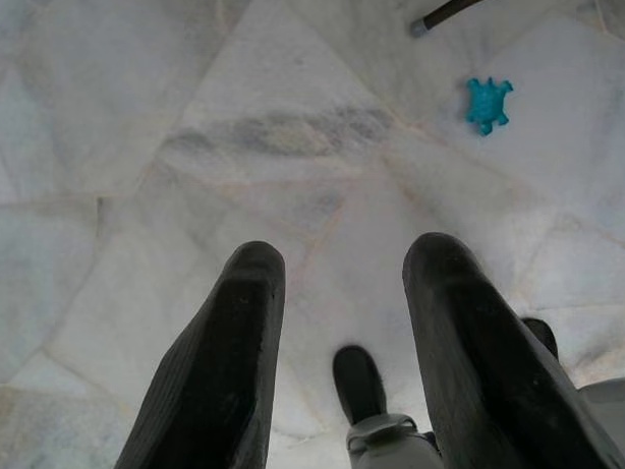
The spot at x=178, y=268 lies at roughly sixty-eight centimetres from the camera.
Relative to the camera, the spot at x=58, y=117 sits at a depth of seventy-three centimetres.
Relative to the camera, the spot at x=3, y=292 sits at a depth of seventy-one centimetres.
